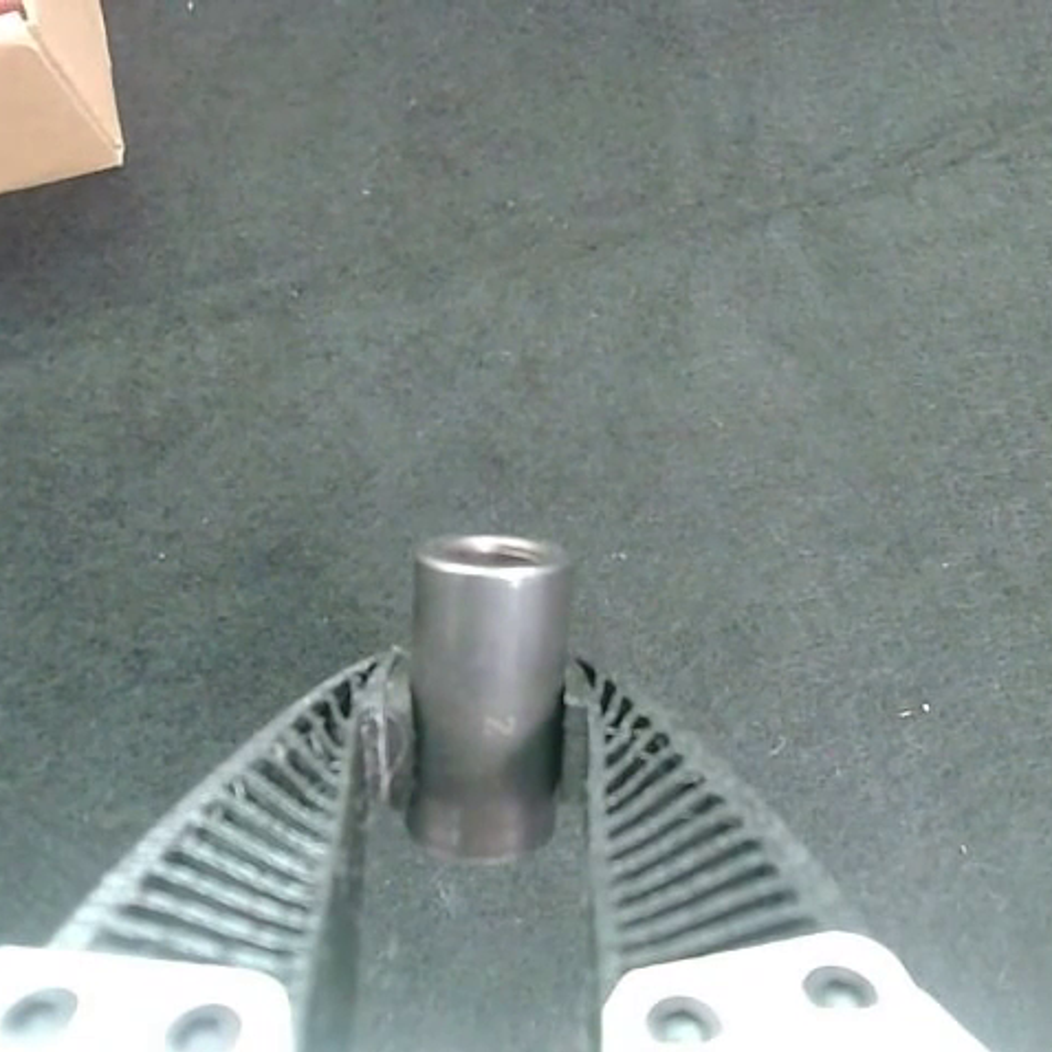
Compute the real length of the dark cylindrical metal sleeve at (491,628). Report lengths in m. Somewhere around 0.039 meters.
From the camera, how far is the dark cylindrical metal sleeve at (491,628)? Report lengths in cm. Estimated at 11.6 centimeters.
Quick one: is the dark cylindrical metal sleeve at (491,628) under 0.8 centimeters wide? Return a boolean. False
